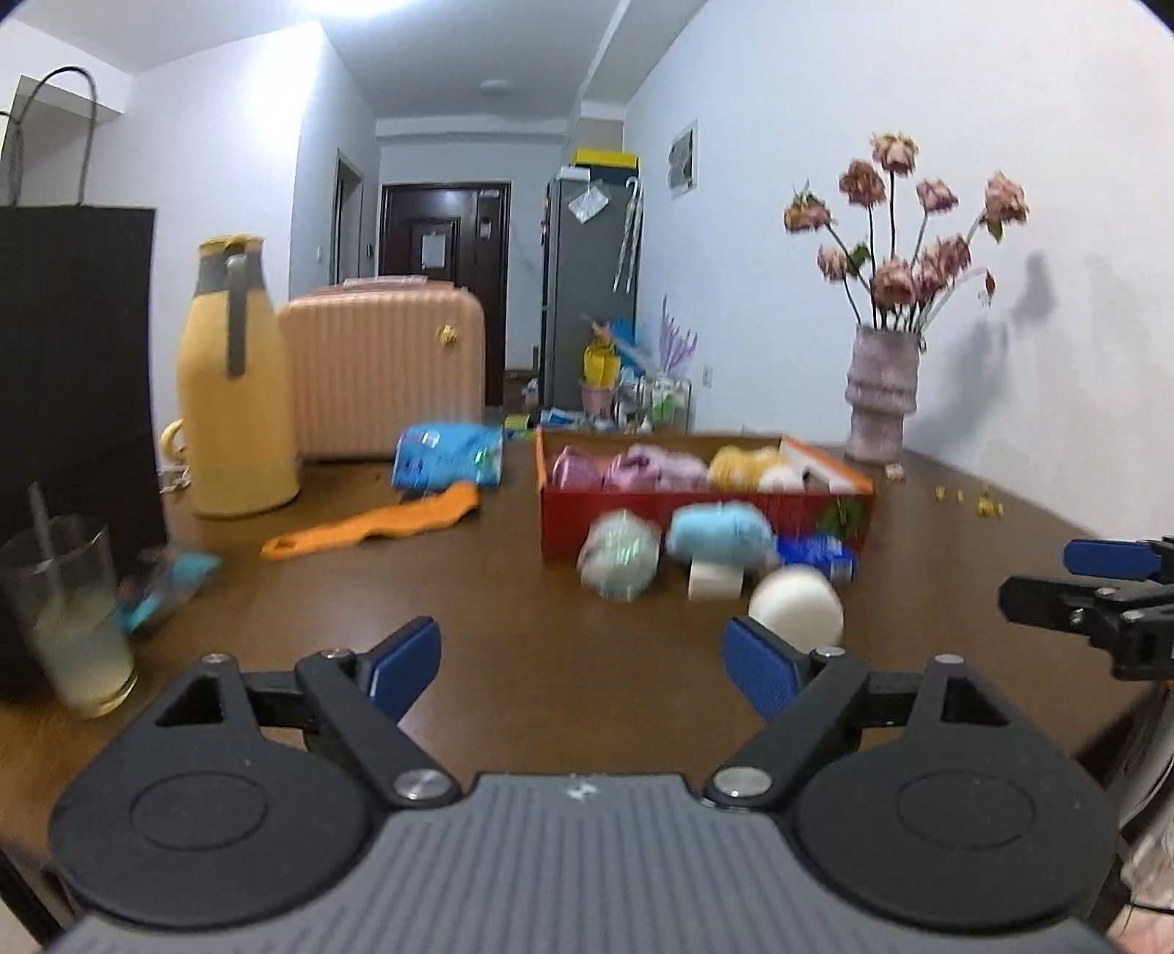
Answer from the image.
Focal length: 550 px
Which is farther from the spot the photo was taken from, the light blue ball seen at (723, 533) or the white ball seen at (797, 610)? The light blue ball
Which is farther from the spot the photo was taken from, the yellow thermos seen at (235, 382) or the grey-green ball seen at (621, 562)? The yellow thermos
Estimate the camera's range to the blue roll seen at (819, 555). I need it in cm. 44.4 cm
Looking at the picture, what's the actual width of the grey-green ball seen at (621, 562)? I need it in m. 0.060 m
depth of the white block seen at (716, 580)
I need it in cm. 42.4 cm
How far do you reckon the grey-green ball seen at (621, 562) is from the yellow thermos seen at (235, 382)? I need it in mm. 431 mm
